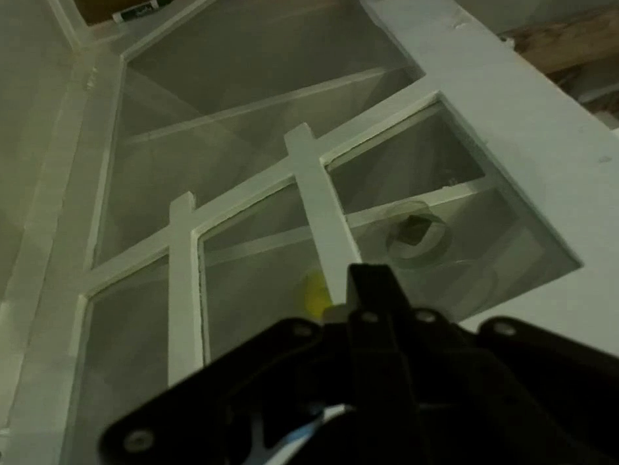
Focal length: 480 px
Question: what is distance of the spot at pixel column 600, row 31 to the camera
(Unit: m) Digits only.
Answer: 0.647

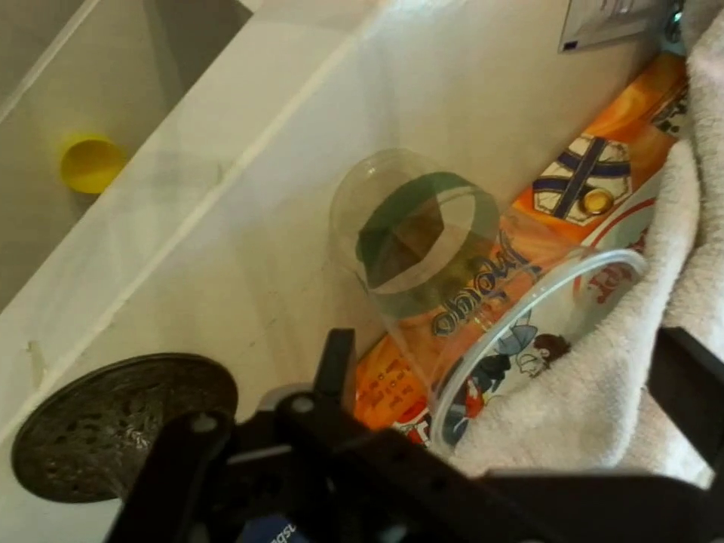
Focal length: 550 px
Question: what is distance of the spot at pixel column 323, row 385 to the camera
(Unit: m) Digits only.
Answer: 0.126

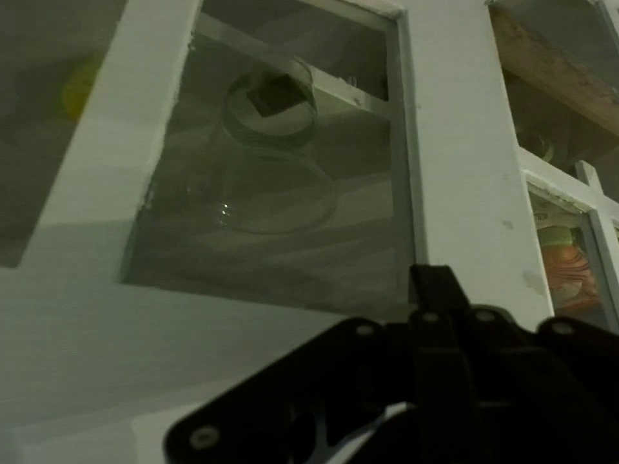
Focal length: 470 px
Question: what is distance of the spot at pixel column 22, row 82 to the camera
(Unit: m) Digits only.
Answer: 0.352

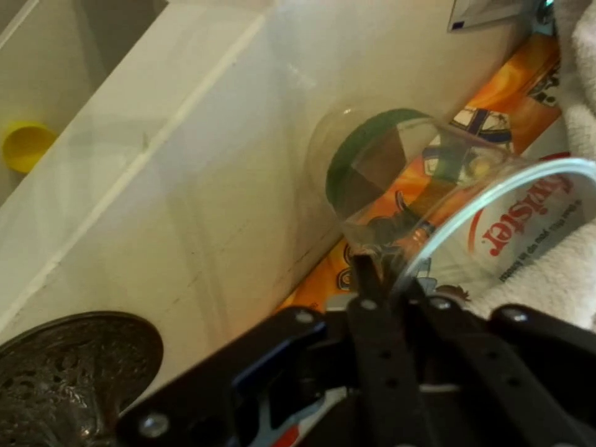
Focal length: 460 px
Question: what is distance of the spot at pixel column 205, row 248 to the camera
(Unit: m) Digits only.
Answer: 0.225

